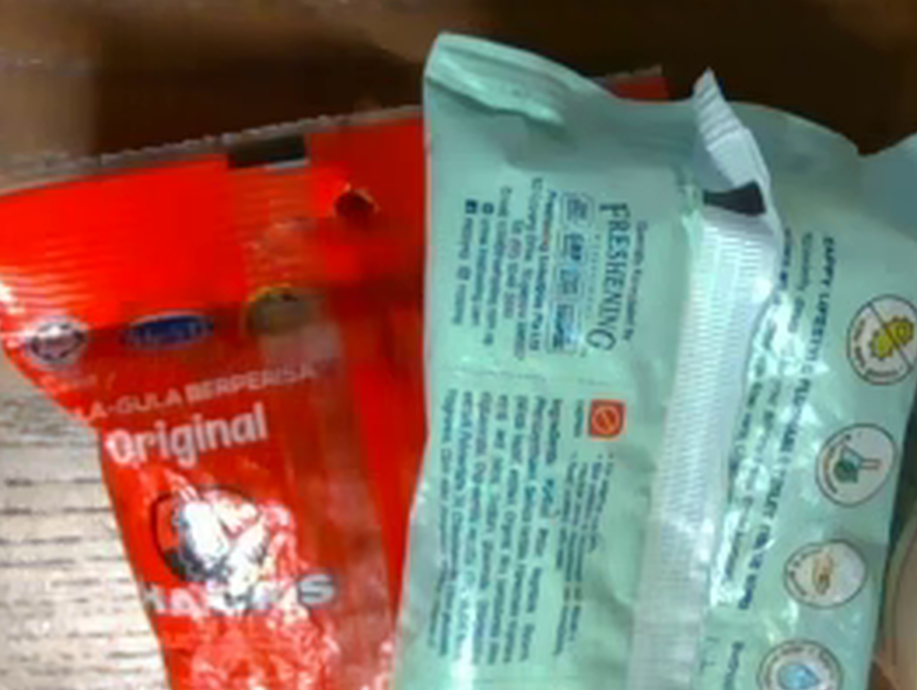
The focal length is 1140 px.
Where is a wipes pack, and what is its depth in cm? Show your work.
Pixel: (684, 264)
Opposite edges: (428, 447), (888, 538)
Size in the image = sqrt((888 - 428)^2 + (538 - 447)^2) = 469 px
Real size ≈ 7.3 cm
Depth = focal length * real size / size in the image = 1140 * 7.3 / 469 = 17.7 cm
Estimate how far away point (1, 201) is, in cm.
16.6
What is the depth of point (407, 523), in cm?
18.3
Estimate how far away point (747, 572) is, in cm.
17.8
